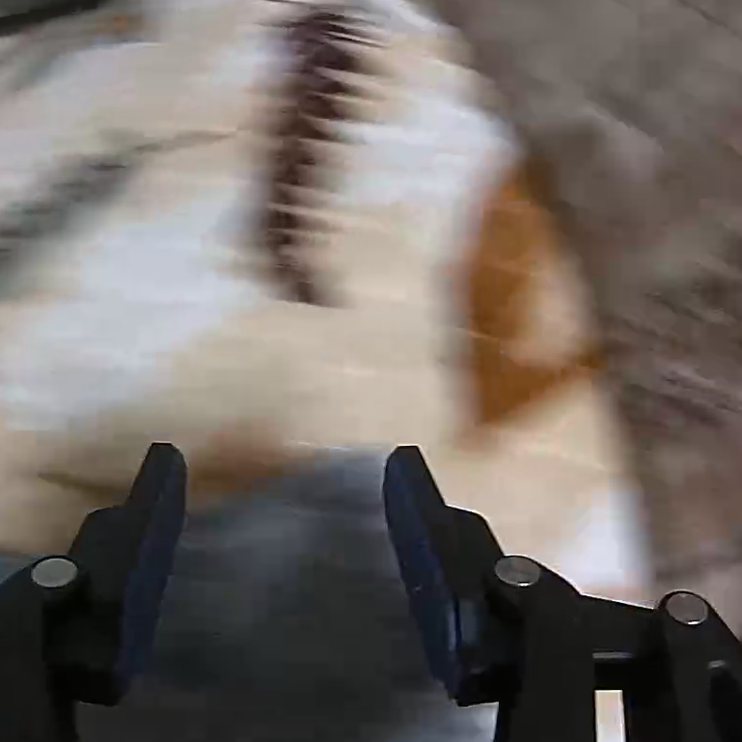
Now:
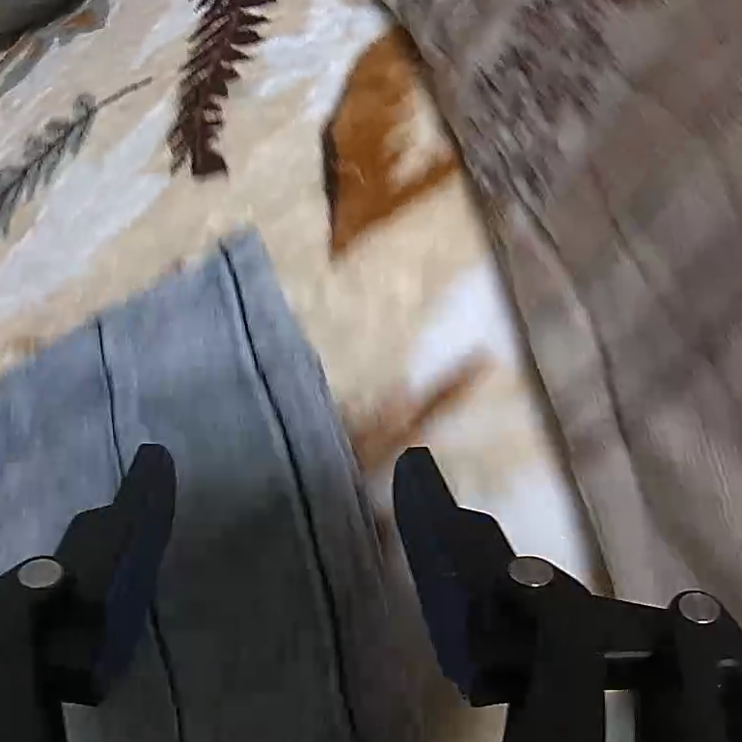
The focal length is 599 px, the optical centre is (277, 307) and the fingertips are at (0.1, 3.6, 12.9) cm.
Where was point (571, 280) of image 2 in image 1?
[728, 545]
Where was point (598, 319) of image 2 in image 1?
out of view
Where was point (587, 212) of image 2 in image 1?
out of view
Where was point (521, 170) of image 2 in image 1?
[692, 408]
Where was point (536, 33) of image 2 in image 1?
out of view
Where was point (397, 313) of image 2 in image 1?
[531, 530]
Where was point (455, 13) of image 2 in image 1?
[635, 191]
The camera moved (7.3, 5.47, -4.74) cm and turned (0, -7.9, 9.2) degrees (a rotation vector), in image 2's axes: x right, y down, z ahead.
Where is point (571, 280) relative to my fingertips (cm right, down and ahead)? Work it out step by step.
Match in image 1: (728, 545)
Lens distortion: too large to triangulate
Estimated depth ~ 15.7 cm
Right of the camera ~ 8.5 cm
Down from the camera ~ -0.8 cm
Offset = (right, down, depth) - fingertips = (8.5, -0.8, 15.7) - (0.1, 3.6, 12.9) = (8.4, -4.4, 2.8) cm
Between the fingers? no
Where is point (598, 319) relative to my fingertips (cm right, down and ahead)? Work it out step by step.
Match in image 1: out of view, so can't triangulate
Estimated depth ~ 14.5 cm
Right of the camera ~ 8.7 cm
Down from the camera ~ 0.3 cm
Offset = (right, down, depth) - fingertips = (8.7, 0.3, 14.5) - (0.1, 3.6, 12.9) = (8.6, -3.3, 1.6) cm
Between the fingers? no
